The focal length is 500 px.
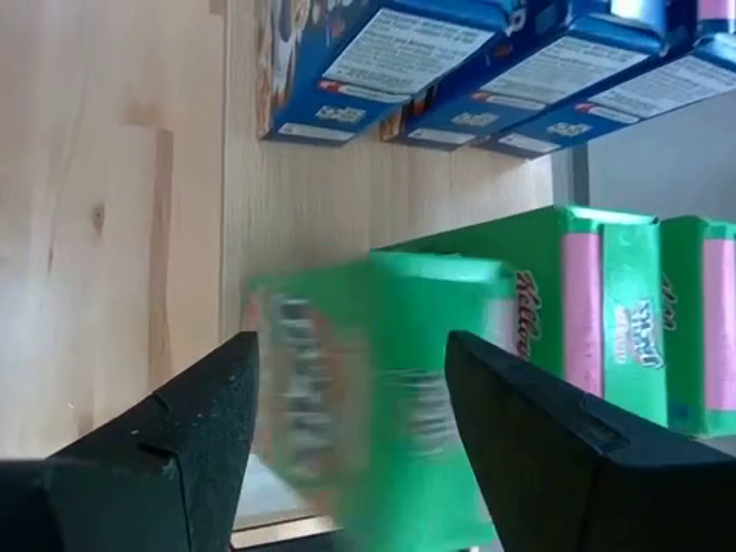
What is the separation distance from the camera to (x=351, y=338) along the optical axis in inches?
5.19

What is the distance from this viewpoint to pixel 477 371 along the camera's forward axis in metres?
0.093

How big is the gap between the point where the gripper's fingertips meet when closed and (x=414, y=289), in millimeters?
24

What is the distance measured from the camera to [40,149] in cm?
31.1

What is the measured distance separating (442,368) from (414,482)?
0.028 metres

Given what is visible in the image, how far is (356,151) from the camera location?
25.3 centimetres

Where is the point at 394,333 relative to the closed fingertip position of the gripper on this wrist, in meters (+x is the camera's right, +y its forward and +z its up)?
(0.007, 0.013, 0.004)

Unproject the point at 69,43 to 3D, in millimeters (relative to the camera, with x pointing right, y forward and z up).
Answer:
(-207, 323, 161)

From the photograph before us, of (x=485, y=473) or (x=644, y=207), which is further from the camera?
(x=644, y=207)

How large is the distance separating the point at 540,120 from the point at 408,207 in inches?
2.92

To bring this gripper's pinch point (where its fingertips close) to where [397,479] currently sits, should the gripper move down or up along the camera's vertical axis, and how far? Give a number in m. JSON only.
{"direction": "down", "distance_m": 0.030}

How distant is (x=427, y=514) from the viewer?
0.120 meters

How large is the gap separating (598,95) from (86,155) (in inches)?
12.16

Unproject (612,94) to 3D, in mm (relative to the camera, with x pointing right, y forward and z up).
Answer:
(100, 213, 75)

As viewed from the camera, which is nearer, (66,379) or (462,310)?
(462,310)

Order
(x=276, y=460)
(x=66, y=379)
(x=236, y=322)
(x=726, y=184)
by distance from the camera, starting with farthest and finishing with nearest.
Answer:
1. (x=726, y=184)
2. (x=66, y=379)
3. (x=236, y=322)
4. (x=276, y=460)

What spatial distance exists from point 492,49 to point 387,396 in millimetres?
131

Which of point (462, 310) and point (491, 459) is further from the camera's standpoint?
point (462, 310)

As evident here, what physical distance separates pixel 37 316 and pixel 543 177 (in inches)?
13.06

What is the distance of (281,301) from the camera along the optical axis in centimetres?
17.3

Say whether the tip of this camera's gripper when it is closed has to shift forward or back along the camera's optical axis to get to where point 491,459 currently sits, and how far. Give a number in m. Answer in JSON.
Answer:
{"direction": "back", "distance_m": 0.021}

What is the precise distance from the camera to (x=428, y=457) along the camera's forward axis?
0.121 metres

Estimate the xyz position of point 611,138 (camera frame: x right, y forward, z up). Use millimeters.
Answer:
(840, 1810, 478)

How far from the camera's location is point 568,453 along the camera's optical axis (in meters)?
0.067

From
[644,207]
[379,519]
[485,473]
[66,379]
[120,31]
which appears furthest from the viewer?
[644,207]

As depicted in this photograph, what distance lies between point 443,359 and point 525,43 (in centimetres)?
11.2

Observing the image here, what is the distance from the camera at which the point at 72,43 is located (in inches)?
12.74
